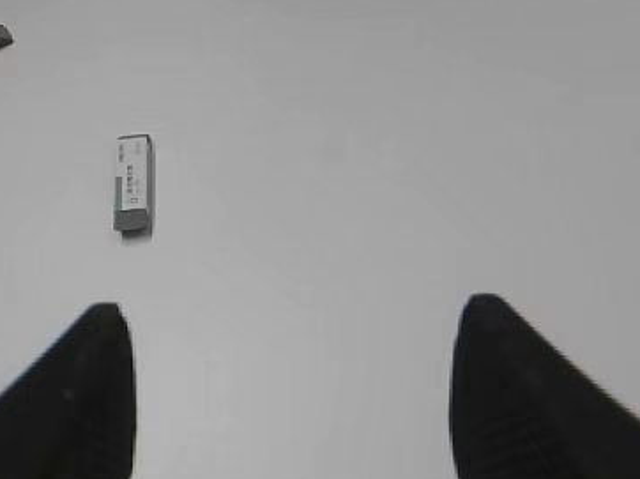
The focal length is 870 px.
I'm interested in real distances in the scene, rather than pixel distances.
### Can you measure the spot at [319, 243] to the spot at [488, 96]?
The distance from the spot at [319, 243] to the spot at [488, 96] is 124 millimetres.

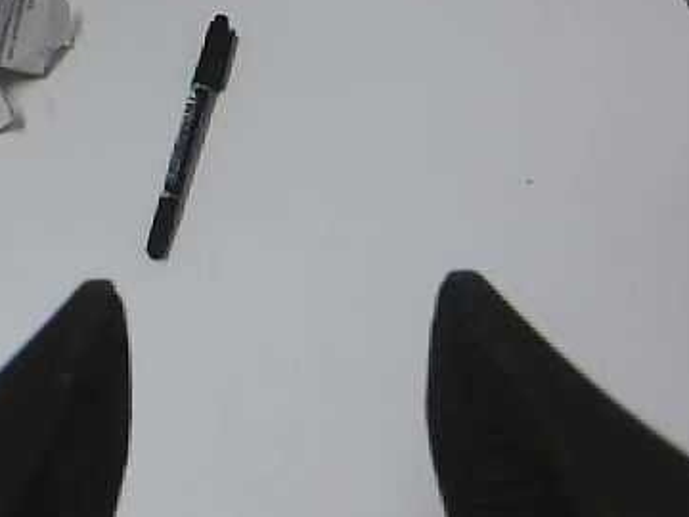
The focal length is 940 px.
### Can you measure the spot at [268, 347] to the spot at [66, 171]?
The distance from the spot at [268, 347] to the spot at [66, 171] is 123 millimetres.

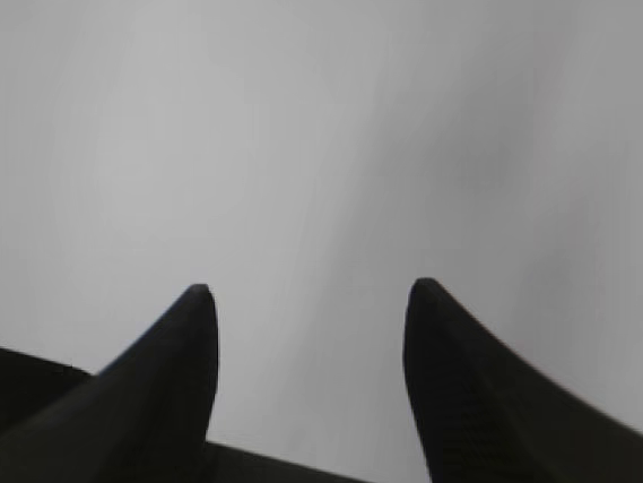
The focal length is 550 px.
### Can you measure the spot at [584, 440] to the spot at [433, 390]?
The distance from the spot at [584, 440] to the spot at [433, 390] is 37 millimetres.

